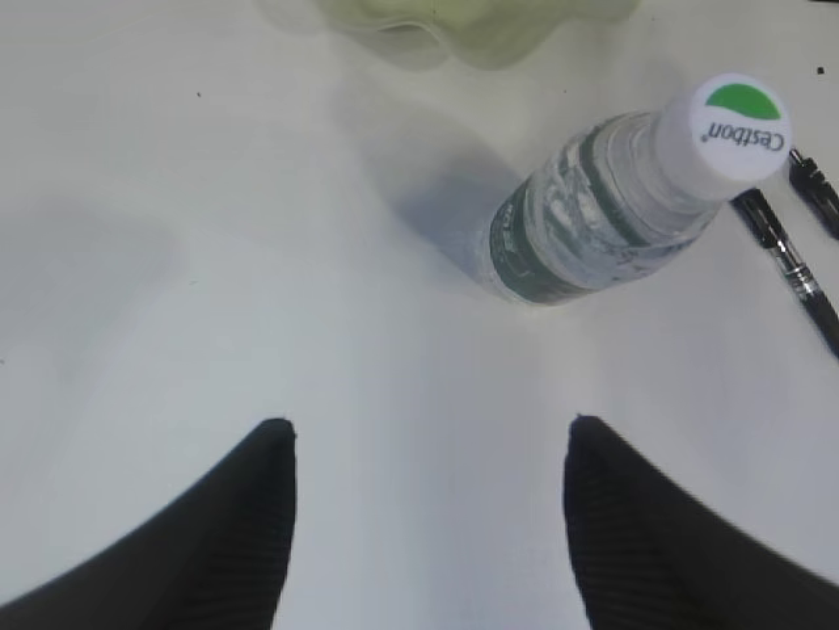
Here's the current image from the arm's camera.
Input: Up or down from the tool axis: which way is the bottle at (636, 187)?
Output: Up
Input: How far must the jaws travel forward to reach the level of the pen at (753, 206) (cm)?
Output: ~25.2 cm
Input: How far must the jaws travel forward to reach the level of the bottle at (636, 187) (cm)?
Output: ~9.3 cm
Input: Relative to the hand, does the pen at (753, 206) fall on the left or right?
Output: Right
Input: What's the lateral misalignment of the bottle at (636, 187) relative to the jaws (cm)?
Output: Right 6.2 cm
